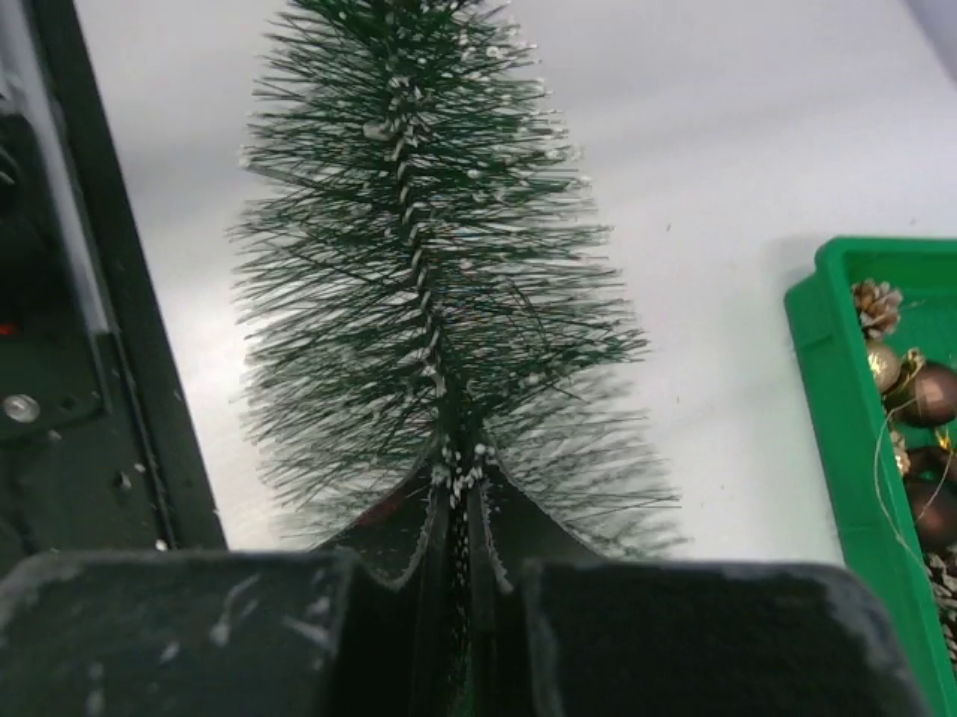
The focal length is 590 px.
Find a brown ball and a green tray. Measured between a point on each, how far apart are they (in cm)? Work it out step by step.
Brown ball: pixel (935, 526), depth ≈ 36.0 cm
Green tray: pixel (918, 268), depth ≈ 41.8 cm
Offset in the image plane ≈ 17.4 cm
Depth offset = 41.8 - 36.0 = 5.8 cm
Distance = √(offset in the image plane² + depth offset²) = √(17.4² + 5.8²) = 18.3 cm
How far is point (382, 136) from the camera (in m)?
0.137
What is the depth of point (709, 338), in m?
0.412
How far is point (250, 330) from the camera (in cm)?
35.0
